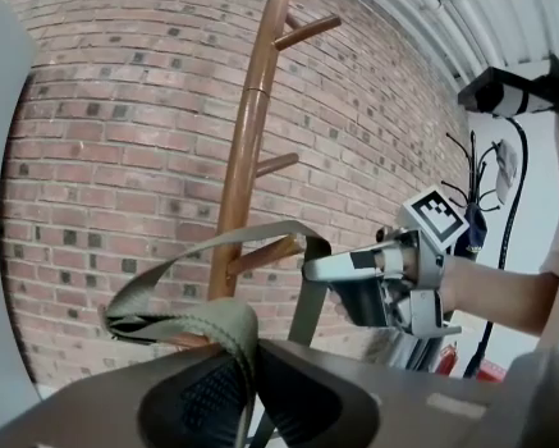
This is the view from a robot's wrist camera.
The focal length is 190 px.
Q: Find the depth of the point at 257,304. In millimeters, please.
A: 603 mm
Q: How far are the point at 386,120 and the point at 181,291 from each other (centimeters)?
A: 106.6 cm
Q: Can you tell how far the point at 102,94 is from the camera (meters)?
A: 0.346 m
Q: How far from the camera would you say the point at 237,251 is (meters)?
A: 0.201 m
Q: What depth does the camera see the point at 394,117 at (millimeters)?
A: 823 mm
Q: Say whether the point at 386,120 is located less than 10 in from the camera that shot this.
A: no
